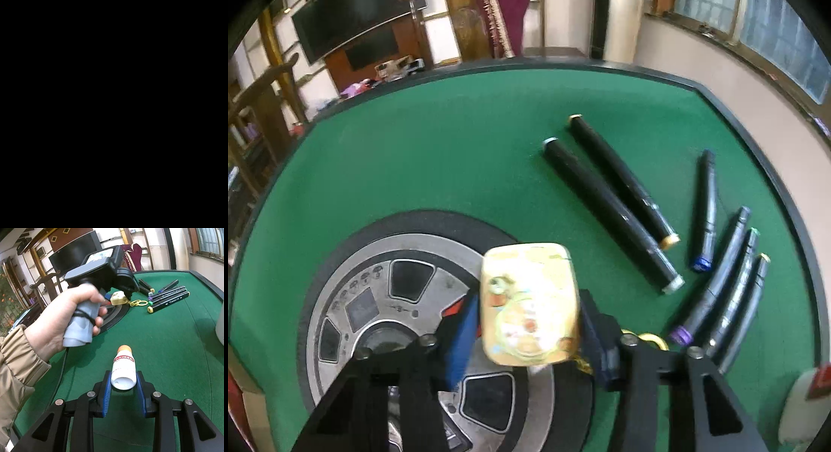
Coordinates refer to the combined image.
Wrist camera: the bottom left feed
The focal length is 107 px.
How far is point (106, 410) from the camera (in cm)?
7.2
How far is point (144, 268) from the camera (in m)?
1.651
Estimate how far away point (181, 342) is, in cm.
15.3
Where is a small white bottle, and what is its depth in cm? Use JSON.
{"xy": [124, 368], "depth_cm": 10.8}
